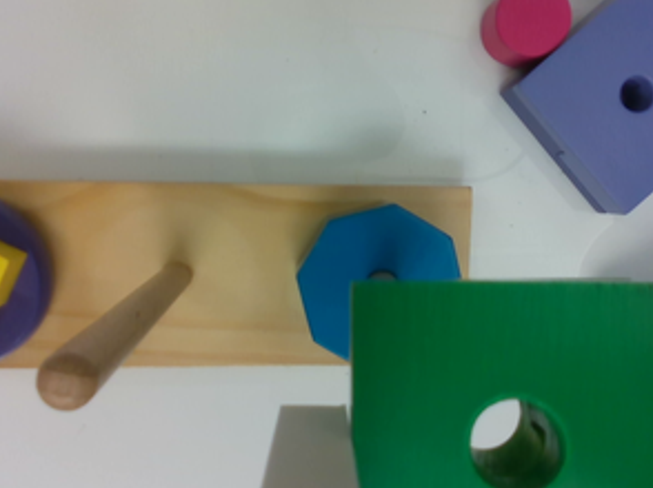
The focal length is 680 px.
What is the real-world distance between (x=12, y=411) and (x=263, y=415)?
0.12 meters

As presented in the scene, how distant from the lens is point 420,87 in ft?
1.07

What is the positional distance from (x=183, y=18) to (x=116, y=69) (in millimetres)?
39

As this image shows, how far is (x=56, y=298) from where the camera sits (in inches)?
12.25

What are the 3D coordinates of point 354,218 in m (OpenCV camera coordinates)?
(0.012, -0.011, 0.286)

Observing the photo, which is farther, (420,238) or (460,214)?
(460,214)

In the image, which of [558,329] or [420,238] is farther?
[420,238]

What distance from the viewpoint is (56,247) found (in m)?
0.31

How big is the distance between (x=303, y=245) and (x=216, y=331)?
0.06 m

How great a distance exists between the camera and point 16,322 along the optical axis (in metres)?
0.30

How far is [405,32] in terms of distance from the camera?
324 mm

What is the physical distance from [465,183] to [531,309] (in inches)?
9.28

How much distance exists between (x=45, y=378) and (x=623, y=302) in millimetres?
119

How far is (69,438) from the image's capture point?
0.33 meters

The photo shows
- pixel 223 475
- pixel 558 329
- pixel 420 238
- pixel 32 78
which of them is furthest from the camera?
pixel 223 475

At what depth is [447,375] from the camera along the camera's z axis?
103 mm

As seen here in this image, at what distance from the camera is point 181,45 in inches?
12.57

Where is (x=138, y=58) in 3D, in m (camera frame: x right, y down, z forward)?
(-0.087, -0.086, 0.319)

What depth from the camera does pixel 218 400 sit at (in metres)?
0.34

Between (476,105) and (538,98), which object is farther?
(476,105)

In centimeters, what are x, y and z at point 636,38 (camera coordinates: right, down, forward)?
(13.7, -9.1, 30.3)

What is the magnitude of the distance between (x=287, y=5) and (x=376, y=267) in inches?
5.17

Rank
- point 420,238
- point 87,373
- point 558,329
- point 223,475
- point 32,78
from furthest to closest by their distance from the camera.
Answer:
point 223,475 > point 32,78 > point 420,238 > point 87,373 > point 558,329
